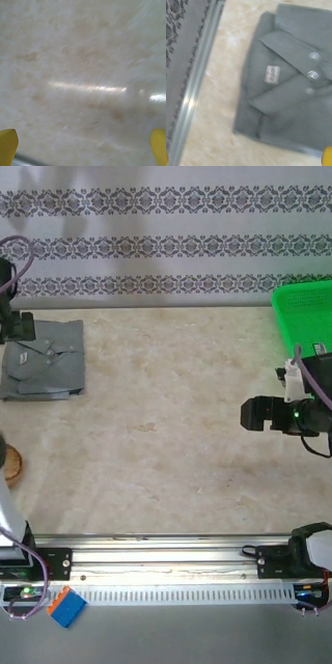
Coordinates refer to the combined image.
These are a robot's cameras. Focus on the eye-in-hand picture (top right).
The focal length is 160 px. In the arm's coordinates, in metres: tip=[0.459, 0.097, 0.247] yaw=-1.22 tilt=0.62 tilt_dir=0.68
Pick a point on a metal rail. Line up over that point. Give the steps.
Metal rail: at (194, 99)
Where the gripper would land: (268, 129)
Gap right in the picture ≈ -0.179 m
Gap up in the picture ≈ 0.062 m
Picture right, in the arm's axes = (cos(yaw), sin(yaw)) = (cos(-1.22), sin(-1.22)) = (0.344, -0.939)
Picture up, in the arm's axes = (-sin(yaw), cos(yaw)) = (0.939, 0.344)
Move = gap right * picture right + gap up * picture up = -0.179 * (0.344, -0.939) + 0.062 * (0.939, 0.344) = (-0.003, 0.189) m
Target = tip + move = (0.459, 0.097) + (-0.003, 0.189) = (0.456, 0.286) m
Length of the move = sqrt((-0.003)^2 + 0.189^2) = 0.189 m
Lined up before moving (within 0.02 m)? 0.189 >= 0.02, so no
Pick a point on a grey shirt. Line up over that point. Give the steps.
Grey shirt: at (309, 83)
Where the gripper would land: (268, 129)
Gap right in the picture ≈ 0.074 m
Gap up in the picture ≈ 0.084 m
Picture right, in the arm's axes = (cos(yaw), sin(yaw)) = (cos(-1.22), sin(-1.22)) = (0.344, -0.939)
Picture up, in the arm's axes = (-sin(yaw), cos(yaw)) = (0.939, 0.344)
Move = gap right * picture right + gap up * picture up = 0.074 * (0.344, -0.939) + 0.084 * (0.939, 0.344) = (0.104, -0.041) m
Target = tip + move = (0.459, 0.097) + (0.104, -0.041) = (0.563, 0.056) m
Length of the move = sqrt(0.104^2 + (-0.041)^2) = 0.112 m
Lined up before moving (within 0.02 m)? 0.112 >= 0.02, so no
